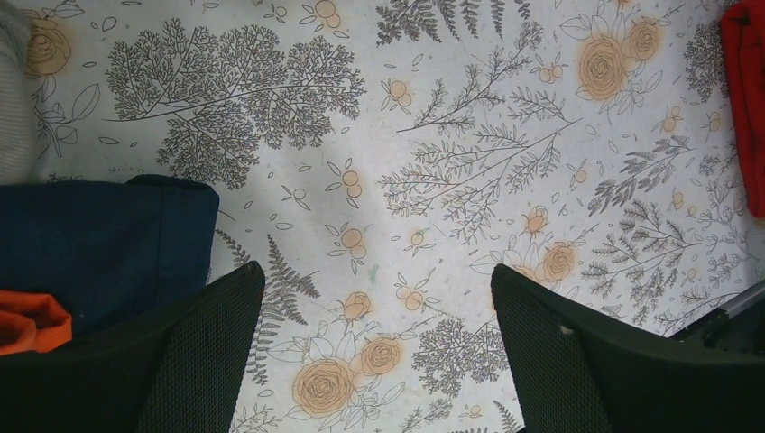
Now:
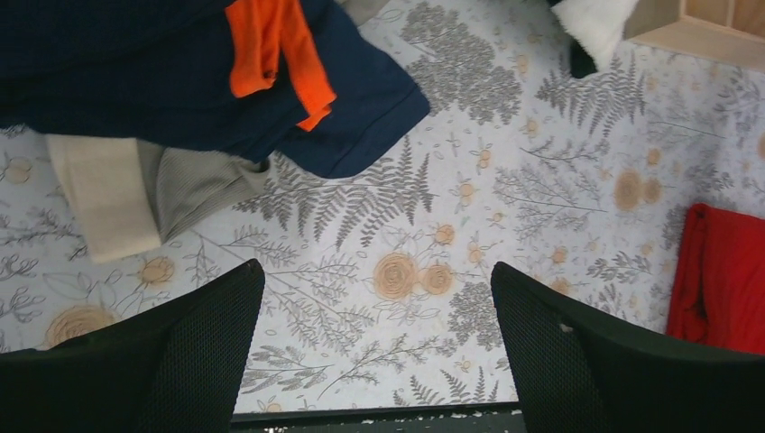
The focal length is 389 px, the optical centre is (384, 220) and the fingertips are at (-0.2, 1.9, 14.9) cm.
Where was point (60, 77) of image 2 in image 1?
out of view
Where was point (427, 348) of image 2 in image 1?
[413, 426]
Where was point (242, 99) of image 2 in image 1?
out of view
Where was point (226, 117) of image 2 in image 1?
out of view
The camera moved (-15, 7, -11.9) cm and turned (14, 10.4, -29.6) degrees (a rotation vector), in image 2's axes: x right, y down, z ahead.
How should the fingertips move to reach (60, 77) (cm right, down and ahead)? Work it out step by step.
Same point in image 1: out of view, so can't triangulate
Depth by eye ≈ 19.2 cm
Right of the camera ≈ -16.2 cm
Down from the camera ≈ -7.2 cm
Offset = (right, down, depth) − fingertips = (-16.2, -7.2, 19.2) − (-0.2, 1.9, 14.9) = (-16.0, -9.1, 4.3) cm
Would the fingertips close on that exact spot? no
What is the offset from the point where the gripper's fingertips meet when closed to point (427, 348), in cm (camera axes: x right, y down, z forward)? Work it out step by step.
Same point in image 1: (413, 426)
Lens distortion: small
Without the rotation = (413, 426) rotated by (-14, -10.4, 29.6) degrees = (187, 538)
Shift in x = 187 − 427 = -240 px
Pixels from centre = 187 − 384 = -197 px
Depth = (focal length × move right − pixels from centre × move ahead) ÷ shift = (389 × (-15) − (-197) × (-11.9)) ÷ (-240) = (-5835 − 2344.3) ÷ (-240) = -8179.3 ÷ (-240) = 34.1 cm
Right of the camera = (x − centre x) × depth ÷ focal length = (427 − 384) × 34.1 ÷ 389 = 3.8 cm
Down from the camera = (y − centre y) × depth ÷ focal length = (348 − 220) × 34.1 ÷ 389 = 11.2 cm
Offset = (right, down, depth) − fingertips = (3.8, 11.2, 34.1) − (-0.2, 1.9, 14.9) = (4.0, 9.3, 19.2) cm
Would the fingertips close on that exact spot? no
